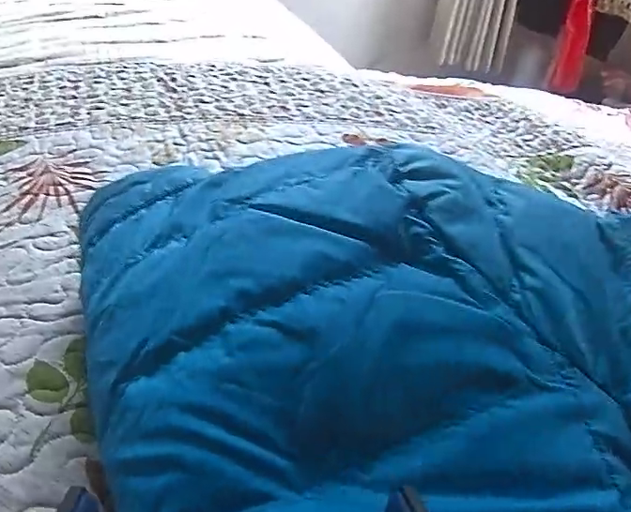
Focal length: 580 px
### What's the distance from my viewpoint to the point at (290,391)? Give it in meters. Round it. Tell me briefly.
The depth is 0.18 m.

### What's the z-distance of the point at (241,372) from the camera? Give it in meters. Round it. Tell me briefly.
0.18 m, roughly.

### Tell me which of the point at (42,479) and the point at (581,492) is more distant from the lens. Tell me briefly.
My answer is the point at (42,479).

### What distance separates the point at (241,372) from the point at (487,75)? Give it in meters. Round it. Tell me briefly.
Somewhere around 2.29 m.

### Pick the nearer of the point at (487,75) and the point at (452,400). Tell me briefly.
The point at (452,400) is closer to the camera.

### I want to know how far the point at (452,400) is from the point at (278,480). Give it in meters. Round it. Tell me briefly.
Somewhere around 0.06 m.

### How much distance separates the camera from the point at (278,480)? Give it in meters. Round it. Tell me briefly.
Depth: 0.16 m.

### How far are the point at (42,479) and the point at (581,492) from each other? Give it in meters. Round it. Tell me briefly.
Best guess: 0.21 m.

